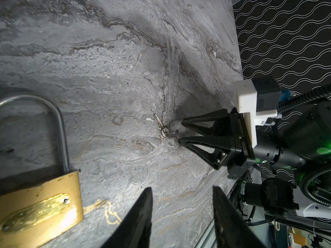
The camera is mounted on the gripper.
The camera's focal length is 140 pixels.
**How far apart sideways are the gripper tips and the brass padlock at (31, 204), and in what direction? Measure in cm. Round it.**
Left by 12 centimeters.

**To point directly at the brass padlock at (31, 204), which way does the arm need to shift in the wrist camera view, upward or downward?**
Down.

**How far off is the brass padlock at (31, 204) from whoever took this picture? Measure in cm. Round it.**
Roughly 11 centimeters.

